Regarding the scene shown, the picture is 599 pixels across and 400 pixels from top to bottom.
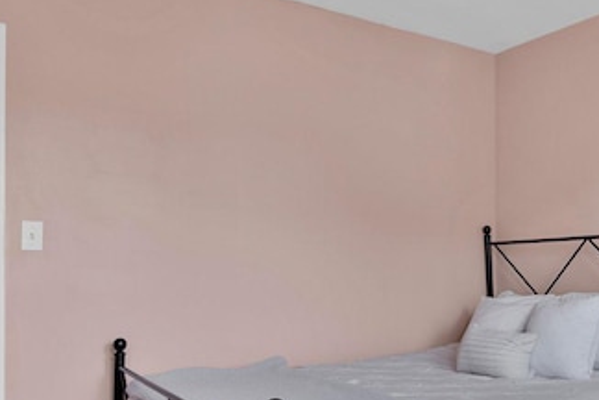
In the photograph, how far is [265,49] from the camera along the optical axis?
3301 mm

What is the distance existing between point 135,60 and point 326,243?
121cm

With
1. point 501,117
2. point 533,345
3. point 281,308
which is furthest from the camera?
point 501,117

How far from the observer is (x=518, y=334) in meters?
2.71

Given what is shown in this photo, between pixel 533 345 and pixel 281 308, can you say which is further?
pixel 281 308

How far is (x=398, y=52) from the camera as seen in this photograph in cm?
369

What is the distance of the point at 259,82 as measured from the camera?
3.27 meters

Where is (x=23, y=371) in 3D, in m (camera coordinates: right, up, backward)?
(-1.05, -0.67, -2.67)

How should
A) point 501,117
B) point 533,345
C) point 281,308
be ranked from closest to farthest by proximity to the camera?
1. point 533,345
2. point 281,308
3. point 501,117

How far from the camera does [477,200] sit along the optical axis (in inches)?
153

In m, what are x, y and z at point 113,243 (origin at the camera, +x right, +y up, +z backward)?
(-0.76, -0.19, -2.87)

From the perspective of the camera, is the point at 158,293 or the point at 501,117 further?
the point at 501,117

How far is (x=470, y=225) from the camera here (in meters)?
3.85

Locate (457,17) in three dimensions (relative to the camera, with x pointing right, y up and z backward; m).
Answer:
(0.87, 0.99, -3.50)

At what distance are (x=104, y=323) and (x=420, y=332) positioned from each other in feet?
5.57

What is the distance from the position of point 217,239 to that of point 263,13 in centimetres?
113

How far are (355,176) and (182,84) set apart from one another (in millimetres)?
991

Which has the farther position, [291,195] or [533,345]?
[291,195]

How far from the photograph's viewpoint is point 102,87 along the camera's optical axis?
2.92 m

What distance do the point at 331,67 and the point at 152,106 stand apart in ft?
3.19

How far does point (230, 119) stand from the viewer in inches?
125

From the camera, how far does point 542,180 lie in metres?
3.62

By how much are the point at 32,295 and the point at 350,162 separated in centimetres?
162
